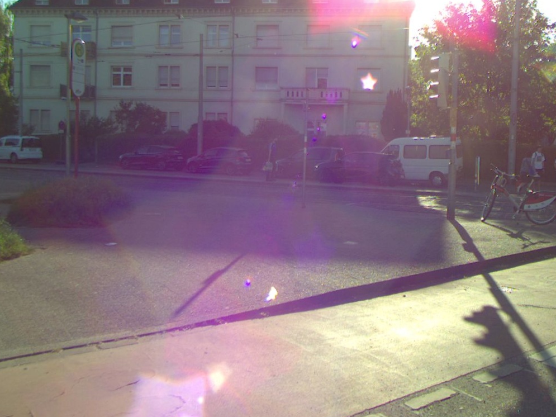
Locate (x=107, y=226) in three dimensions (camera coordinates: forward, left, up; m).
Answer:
(9.12, 2.74, -0.26)

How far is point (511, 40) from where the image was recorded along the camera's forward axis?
30835 mm

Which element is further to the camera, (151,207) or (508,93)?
(508,93)

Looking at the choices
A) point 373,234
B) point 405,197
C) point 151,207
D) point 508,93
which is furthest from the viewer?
point 508,93

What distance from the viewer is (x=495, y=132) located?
103 ft

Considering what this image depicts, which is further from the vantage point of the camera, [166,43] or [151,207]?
[166,43]

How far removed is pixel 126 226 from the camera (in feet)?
30.0

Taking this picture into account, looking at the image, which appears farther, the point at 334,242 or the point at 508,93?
the point at 508,93

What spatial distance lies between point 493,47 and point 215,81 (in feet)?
85.2

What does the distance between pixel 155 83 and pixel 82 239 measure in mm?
43066

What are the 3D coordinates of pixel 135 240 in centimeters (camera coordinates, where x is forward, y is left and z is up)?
(815, 205, -42)

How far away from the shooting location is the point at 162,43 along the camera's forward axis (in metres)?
48.5

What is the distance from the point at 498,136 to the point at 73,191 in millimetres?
27653

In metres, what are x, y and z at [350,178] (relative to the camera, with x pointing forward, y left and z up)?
(23.30, -3.08, 1.24)

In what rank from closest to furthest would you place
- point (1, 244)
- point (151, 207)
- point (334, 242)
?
point (1, 244) → point (334, 242) → point (151, 207)

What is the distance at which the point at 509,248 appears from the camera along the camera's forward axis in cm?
786

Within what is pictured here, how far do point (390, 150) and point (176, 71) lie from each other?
30.4 m

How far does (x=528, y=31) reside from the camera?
29.2 meters

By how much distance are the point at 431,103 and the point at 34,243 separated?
27.3 m

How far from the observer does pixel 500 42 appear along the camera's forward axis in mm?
29346

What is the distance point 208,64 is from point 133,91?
7.27m

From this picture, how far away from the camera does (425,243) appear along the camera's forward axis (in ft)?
26.8

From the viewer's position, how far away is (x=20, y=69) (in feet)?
137
